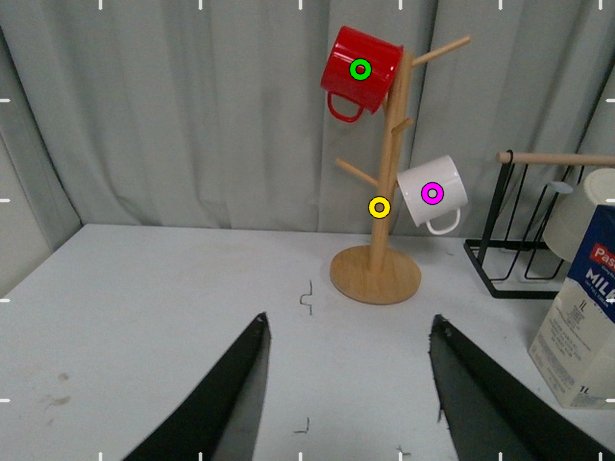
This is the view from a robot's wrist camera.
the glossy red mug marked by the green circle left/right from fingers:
43 millimetres right
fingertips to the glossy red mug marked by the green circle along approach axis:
324 millimetres
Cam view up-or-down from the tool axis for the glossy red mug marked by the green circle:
Up
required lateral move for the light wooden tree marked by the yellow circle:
Right
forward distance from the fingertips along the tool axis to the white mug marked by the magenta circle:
326 millimetres
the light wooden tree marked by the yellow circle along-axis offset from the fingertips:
349 millimetres
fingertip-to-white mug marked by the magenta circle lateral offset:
135 millimetres right
